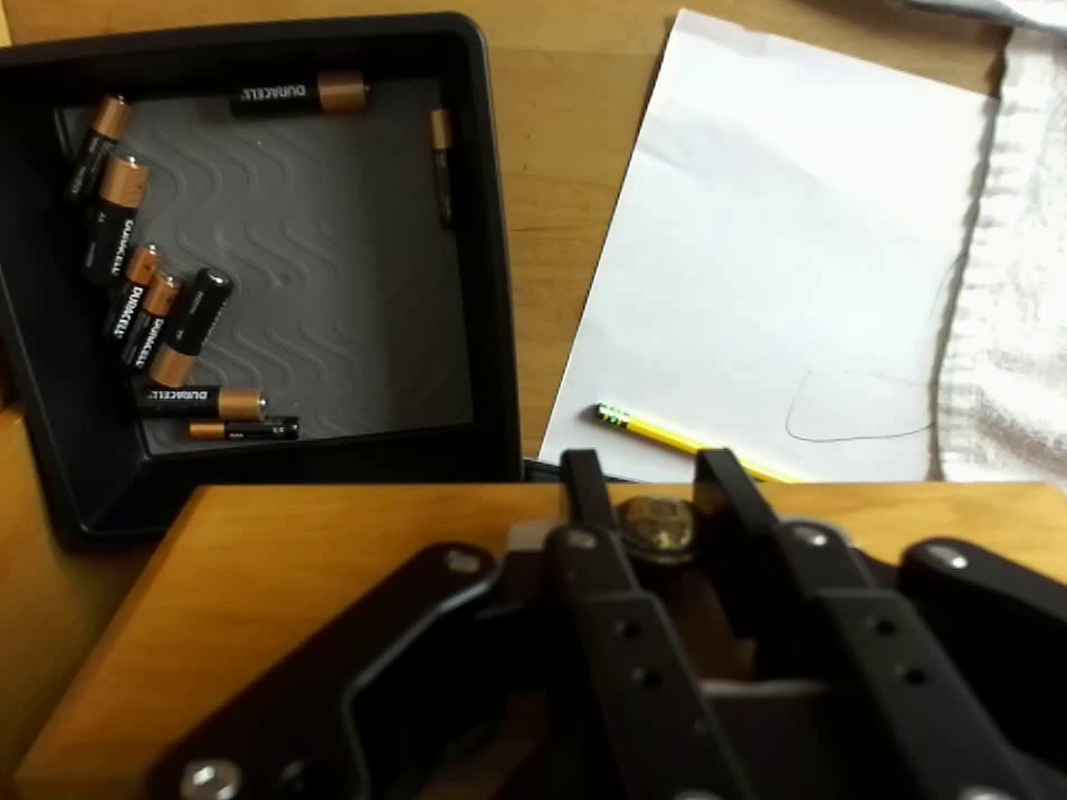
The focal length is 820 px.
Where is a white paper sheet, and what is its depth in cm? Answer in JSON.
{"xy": [761, 326], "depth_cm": 34.4}
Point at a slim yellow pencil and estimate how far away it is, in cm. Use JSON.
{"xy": [607, 412], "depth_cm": 35.6}
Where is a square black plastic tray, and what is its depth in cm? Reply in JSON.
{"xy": [408, 410], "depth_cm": 33.9}
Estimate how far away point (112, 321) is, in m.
0.307
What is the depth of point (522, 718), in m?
0.126
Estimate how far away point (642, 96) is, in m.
0.303
